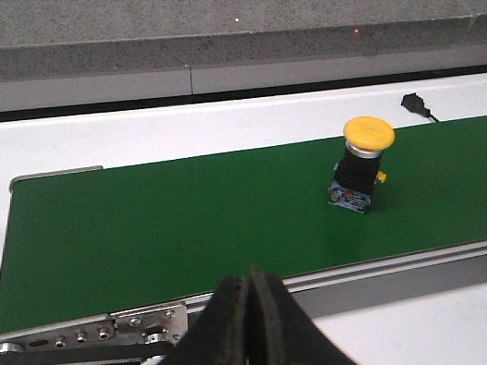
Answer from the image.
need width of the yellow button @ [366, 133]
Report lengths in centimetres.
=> Just about 3.5 cm.
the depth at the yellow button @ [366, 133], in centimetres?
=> 32.8 cm, roughly.
